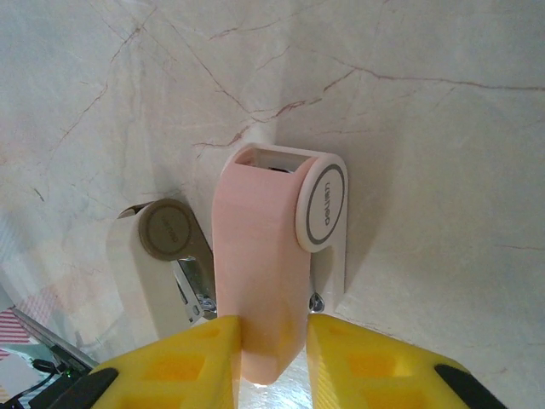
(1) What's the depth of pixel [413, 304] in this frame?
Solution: The depth is 10.1 cm.
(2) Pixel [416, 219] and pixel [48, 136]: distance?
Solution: Somewhere around 21.3 cm.
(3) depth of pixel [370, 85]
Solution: Somewhere near 8.0 cm.
